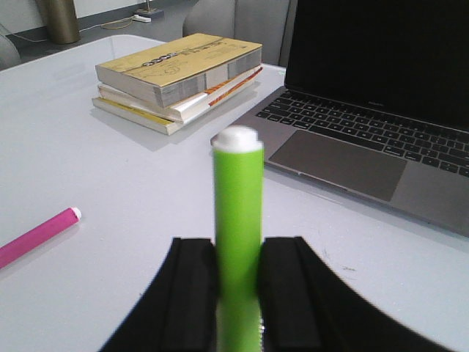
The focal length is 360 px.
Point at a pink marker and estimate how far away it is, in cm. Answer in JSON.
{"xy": [28, 241], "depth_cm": 31.5}
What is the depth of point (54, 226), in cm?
32.9
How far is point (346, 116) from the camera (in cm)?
51.0
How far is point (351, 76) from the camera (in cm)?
53.5
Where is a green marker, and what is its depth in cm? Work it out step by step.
Location: (238, 152)
Endpoints: (215, 238), (261, 238)
Apparent span = 261 - 215 = 46 px
Actual span ≈ 1.3 cm
Distance from the camera = focal length · actual span / apparent span = 360 · 1.3 / 46 = 10.2 cm
